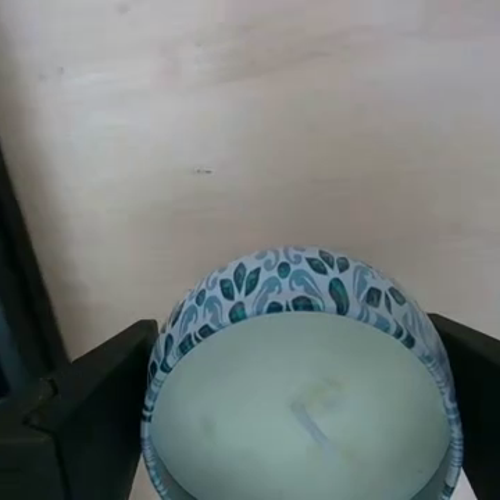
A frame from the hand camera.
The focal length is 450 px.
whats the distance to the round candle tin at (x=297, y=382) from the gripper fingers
30 mm
